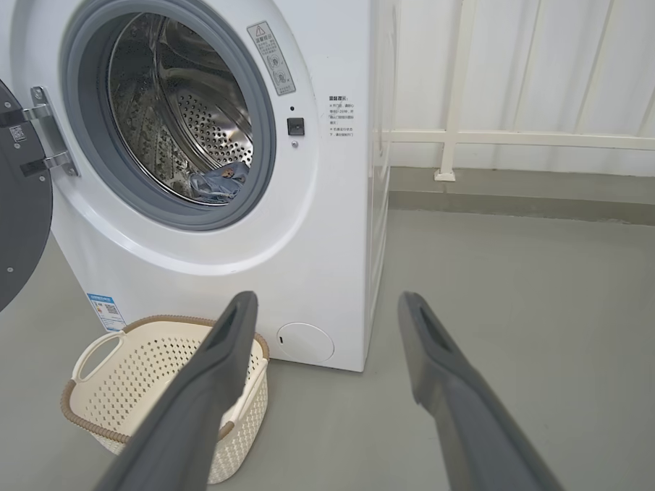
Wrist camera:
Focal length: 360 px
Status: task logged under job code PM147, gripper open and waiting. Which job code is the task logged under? PM147
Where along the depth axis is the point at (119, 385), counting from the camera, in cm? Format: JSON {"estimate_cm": 57.4}
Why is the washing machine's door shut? The washing machine's door is not shut; it is swung open to the left.
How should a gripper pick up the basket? Grip it by the handle or rim
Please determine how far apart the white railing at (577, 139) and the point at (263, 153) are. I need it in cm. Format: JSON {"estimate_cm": 99.2}
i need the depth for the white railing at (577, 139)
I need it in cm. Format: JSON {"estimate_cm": 101.9}
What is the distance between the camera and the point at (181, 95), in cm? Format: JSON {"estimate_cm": 74.2}
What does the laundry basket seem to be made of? Plastic
